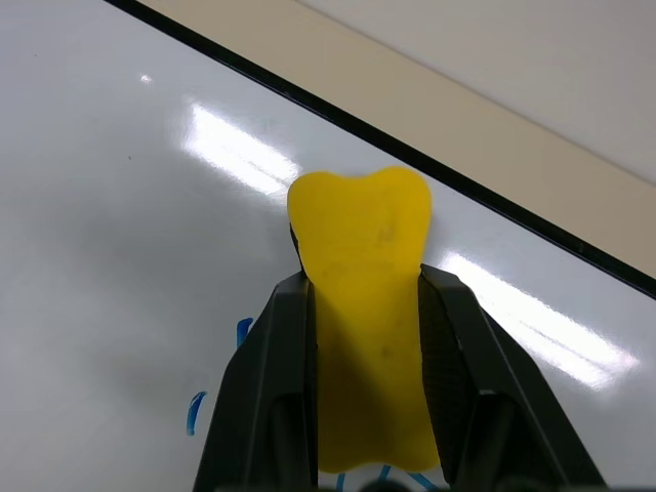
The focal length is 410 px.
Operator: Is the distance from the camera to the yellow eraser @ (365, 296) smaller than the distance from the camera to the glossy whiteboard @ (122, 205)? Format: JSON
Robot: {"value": true}
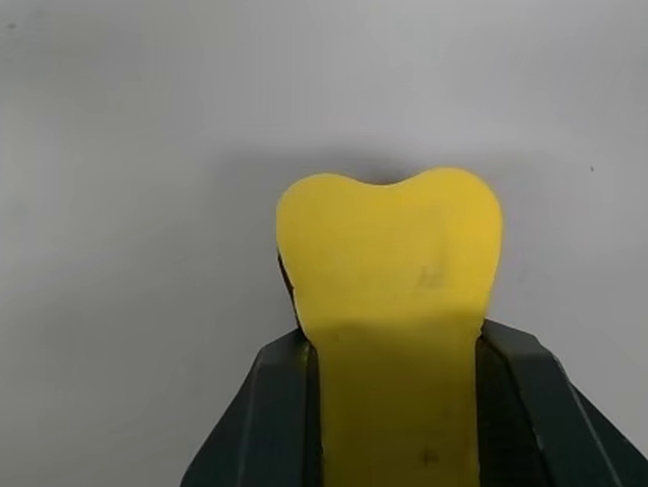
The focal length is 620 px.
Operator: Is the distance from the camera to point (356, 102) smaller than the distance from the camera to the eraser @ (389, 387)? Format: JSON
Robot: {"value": false}
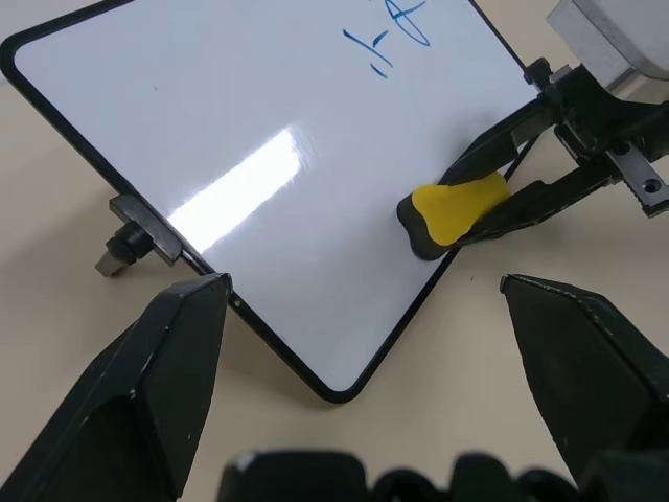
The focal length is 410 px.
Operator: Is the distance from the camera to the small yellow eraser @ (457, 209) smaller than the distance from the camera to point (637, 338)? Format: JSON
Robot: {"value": false}
